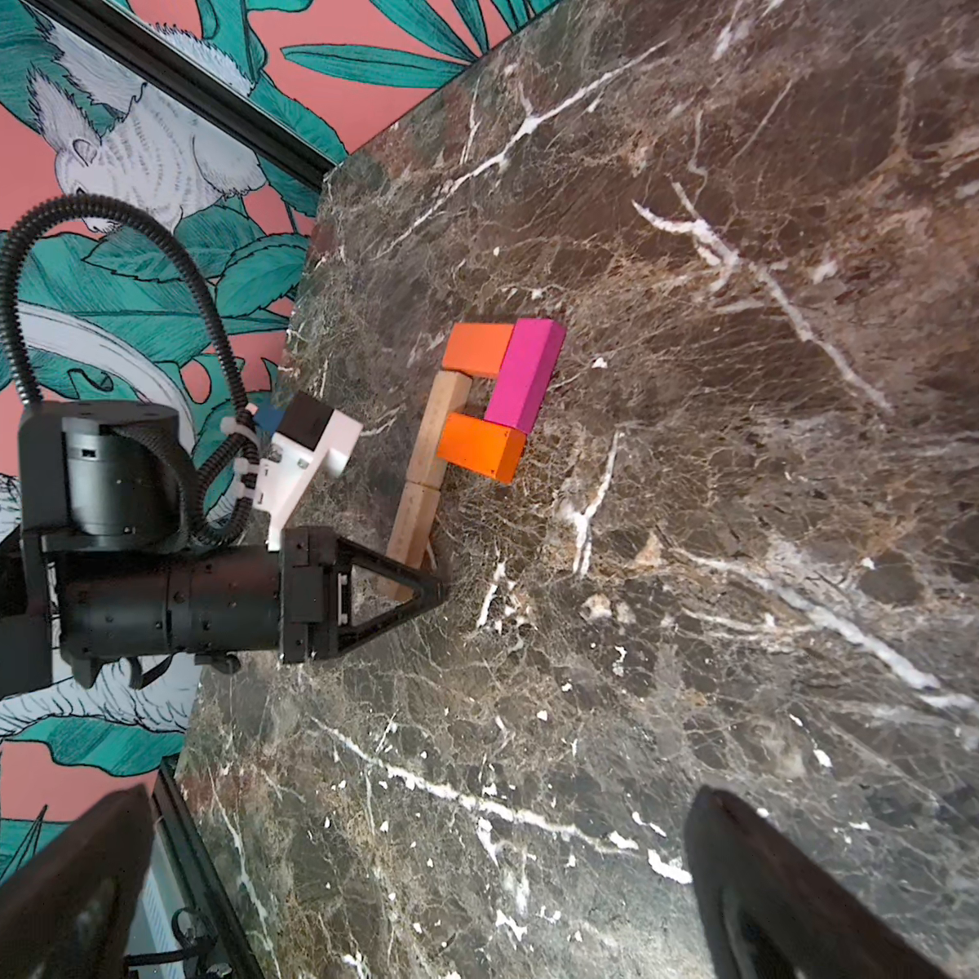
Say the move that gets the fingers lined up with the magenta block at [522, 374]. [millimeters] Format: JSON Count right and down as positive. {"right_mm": 61, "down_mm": -8}
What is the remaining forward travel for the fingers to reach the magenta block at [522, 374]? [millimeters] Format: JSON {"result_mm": 255}
